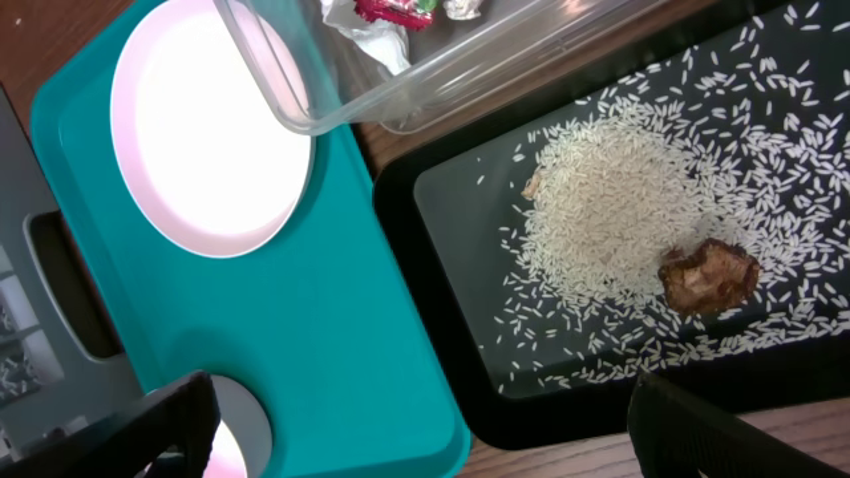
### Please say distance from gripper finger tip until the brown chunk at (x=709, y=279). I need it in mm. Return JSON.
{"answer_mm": 195}

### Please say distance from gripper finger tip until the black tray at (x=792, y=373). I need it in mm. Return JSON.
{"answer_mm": 248}

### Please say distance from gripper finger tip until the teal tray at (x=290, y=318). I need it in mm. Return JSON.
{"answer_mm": 272}

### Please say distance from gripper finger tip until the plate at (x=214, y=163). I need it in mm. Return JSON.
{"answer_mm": 303}

